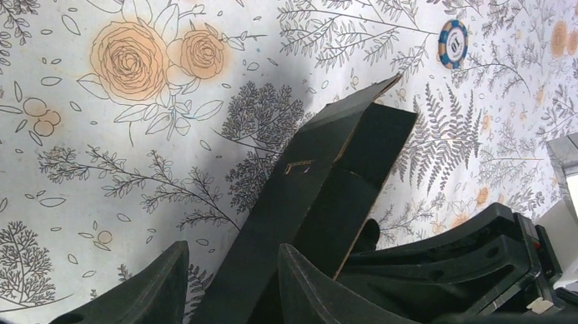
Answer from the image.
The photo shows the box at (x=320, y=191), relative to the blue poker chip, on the left.
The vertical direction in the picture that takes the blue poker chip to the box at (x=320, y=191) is down.
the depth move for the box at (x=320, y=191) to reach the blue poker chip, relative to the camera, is farther
